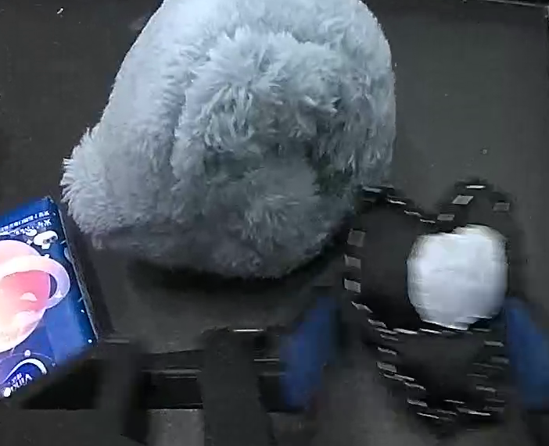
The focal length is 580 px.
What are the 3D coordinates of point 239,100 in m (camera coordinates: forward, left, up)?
(0.118, 0.008, 0.025)

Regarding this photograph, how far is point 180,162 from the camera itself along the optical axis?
123mm

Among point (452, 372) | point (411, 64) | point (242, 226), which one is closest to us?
point (452, 372)

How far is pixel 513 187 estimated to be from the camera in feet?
0.564

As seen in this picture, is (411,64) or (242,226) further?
(411,64)

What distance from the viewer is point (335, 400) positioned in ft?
0.473

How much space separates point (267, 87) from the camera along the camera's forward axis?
0.119 m

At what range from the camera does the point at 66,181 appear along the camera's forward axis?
0.153m

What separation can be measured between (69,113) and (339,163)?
0.132 meters

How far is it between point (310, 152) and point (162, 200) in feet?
0.118

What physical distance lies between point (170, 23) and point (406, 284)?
3.14 inches

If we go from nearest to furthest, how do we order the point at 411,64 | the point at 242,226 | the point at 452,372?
the point at 452,372
the point at 242,226
the point at 411,64

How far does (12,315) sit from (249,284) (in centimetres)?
7.1

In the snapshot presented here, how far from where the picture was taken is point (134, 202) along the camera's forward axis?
13.7 cm

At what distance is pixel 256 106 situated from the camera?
0.119 m

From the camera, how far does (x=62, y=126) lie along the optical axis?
0.221 meters

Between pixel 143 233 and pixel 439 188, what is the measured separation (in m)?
0.091

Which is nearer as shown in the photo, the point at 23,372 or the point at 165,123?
the point at 165,123

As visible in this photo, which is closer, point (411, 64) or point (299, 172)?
point (299, 172)

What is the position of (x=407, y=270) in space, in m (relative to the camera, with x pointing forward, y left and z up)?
(0.126, -0.029, -0.011)

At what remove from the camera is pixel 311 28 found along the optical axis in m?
0.126

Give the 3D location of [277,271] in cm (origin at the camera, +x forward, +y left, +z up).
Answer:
(16.0, -0.1, -1.3)

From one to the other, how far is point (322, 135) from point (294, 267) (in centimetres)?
4.3
